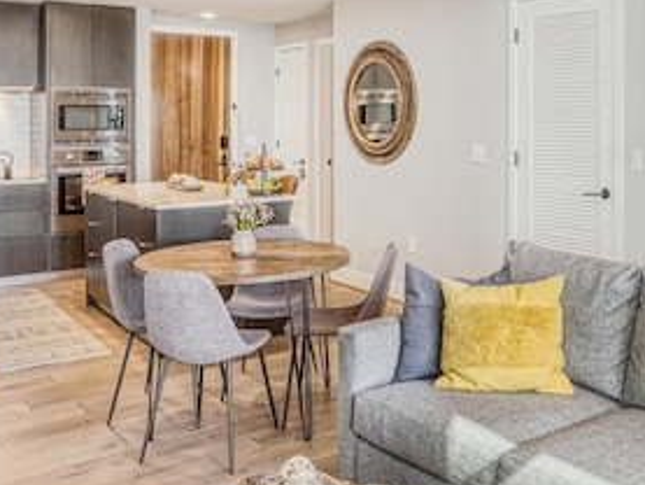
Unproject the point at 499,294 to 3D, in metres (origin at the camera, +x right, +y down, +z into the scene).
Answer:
(0.65, 0.19, 2.86)

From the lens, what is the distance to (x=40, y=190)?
7532 mm

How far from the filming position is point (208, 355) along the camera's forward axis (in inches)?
136

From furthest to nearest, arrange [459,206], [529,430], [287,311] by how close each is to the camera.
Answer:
[459,206]
[287,311]
[529,430]

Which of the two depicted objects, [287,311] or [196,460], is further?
[287,311]

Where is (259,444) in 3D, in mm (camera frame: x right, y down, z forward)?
(-253, 878, 3723)

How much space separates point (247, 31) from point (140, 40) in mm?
1324

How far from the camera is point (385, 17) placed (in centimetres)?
624

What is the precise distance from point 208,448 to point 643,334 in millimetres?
2009

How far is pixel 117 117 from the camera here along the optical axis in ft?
25.6

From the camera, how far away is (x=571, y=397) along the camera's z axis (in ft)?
8.70

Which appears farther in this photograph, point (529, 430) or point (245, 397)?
point (245, 397)

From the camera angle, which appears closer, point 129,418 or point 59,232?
point 129,418

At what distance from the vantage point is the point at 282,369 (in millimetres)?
4755

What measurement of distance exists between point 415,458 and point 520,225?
111 inches

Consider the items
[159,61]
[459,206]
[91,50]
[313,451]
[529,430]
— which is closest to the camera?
[529,430]

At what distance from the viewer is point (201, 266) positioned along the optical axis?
3764 mm

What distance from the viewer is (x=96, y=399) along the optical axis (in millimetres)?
4441

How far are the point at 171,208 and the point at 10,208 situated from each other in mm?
2842

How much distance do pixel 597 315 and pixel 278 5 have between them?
5.37 m

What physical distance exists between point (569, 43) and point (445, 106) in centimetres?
126

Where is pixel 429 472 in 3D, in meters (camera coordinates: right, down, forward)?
(0.35, 0.73, 2.60)

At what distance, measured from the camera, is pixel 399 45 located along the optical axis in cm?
608
